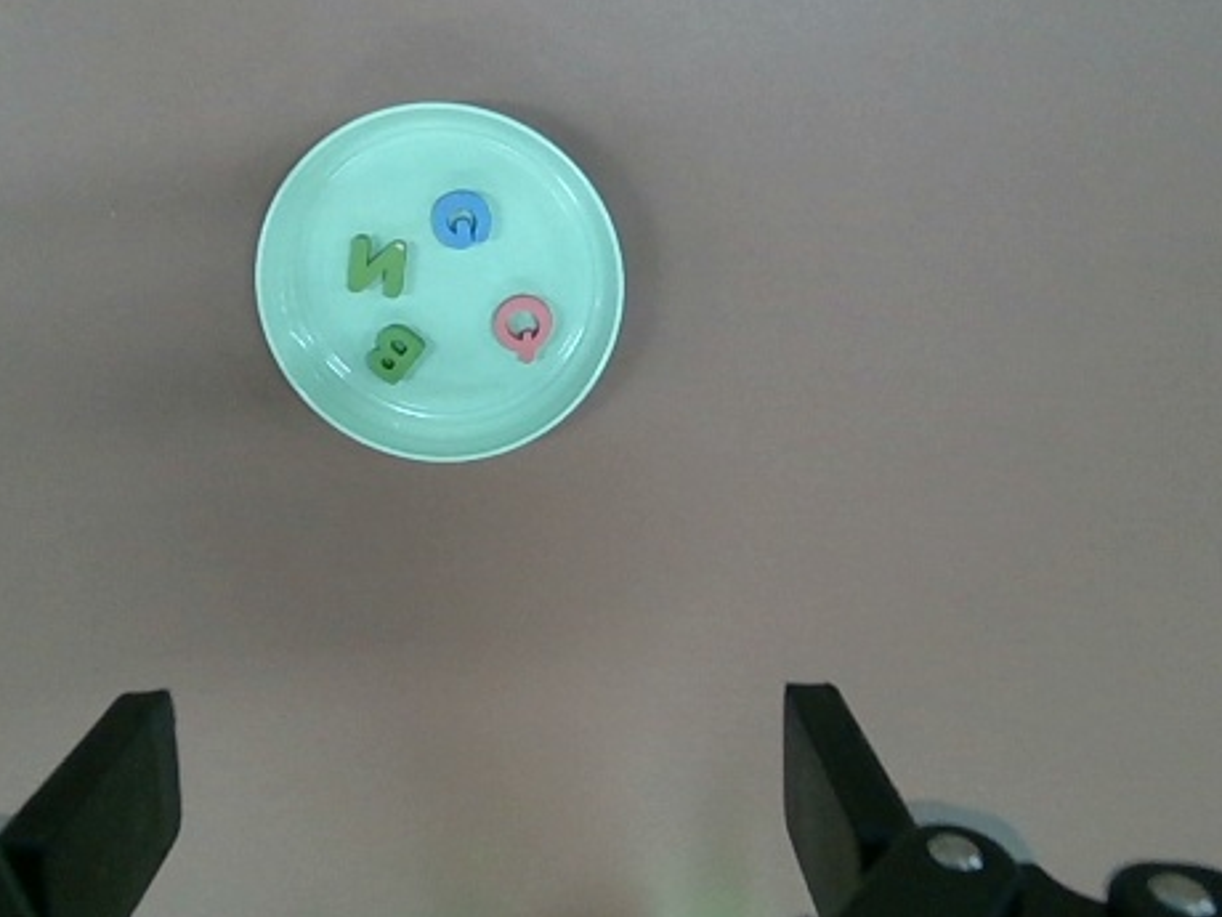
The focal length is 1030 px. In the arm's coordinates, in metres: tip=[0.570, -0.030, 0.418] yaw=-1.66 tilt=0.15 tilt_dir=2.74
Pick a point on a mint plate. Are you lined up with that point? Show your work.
Mint plate: at (548, 216)
Spot straight below the gripper: (556, 242)
Offset right in the image ~ -0.004 m
Offset up in the image ~ 0.015 m
Image right, in the arm's axes = (cos(yaw), sin(yaw)) = (cos(-1.66), sin(-1.66)) = (-0.089, -0.996)
Image up, in the arm's axes = (-sin(yaw), cos(yaw)) = (0.996, -0.089)
Move = offset right * image right + offset up * image up = -0.004 * (-0.089, -0.996) + 0.015 * (0.996, -0.089) = (0.015, 0.003) m
New position = tip + move = (0.570, -0.030) + (0.015, 0.003) = (0.585, -0.027) m
Length of the move = sqrt(0.015**2 + 0.003**2) = 0.015 m
Lined up (within 0.02 m)? 0.015 < 0.02, so yes
